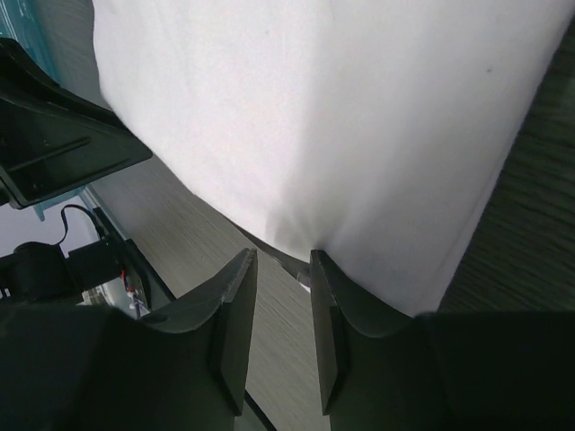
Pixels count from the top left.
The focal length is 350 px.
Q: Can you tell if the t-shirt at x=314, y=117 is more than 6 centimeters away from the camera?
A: yes
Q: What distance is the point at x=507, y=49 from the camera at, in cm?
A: approximately 7.2 centimeters
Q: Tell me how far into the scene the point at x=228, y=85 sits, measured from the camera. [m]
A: approximately 0.149 meters
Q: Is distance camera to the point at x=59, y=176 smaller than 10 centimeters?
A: no
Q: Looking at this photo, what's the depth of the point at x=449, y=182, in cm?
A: approximately 9.3 centimeters
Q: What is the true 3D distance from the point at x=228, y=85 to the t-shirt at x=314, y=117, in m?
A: approximately 0.051 meters
